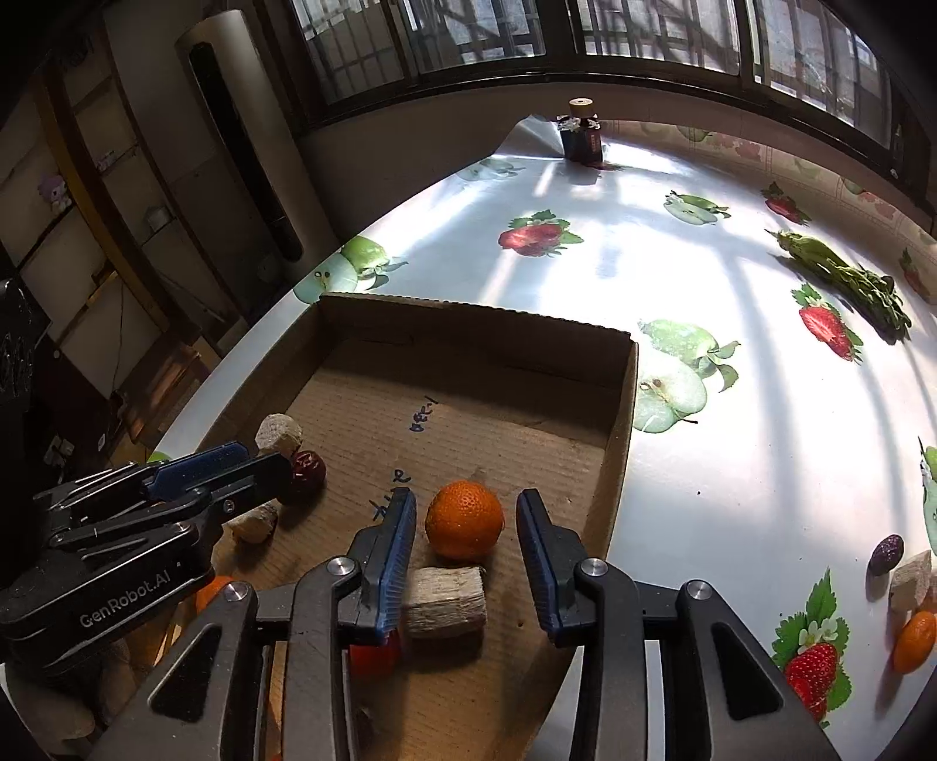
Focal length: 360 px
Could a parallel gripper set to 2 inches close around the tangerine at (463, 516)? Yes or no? yes
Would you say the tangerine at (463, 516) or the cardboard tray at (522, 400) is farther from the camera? the cardboard tray
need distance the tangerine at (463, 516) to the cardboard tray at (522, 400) roughly 8.6 centimeters
